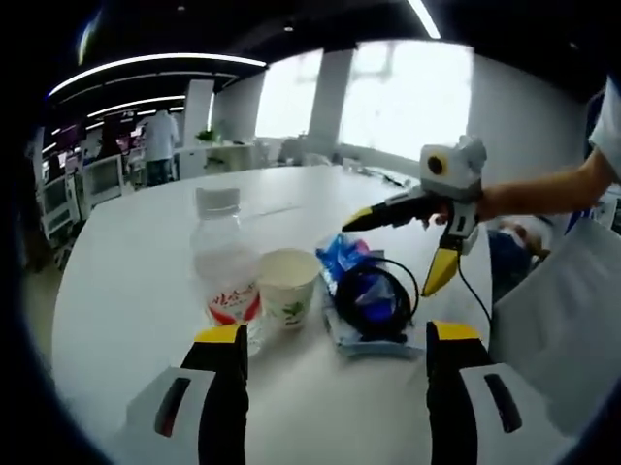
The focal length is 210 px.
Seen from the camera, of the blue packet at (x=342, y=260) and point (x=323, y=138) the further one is point (x=323, y=138).
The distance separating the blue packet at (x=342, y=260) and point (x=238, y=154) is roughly 3.36 metres.
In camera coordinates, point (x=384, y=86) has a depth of 2.10 metres.
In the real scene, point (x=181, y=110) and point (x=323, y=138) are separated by 4.19 metres, point to point.
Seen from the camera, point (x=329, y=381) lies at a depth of 0.17 metres.
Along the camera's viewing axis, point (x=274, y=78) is 3.13 metres out.
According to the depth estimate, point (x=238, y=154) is 2.95 metres from the camera.
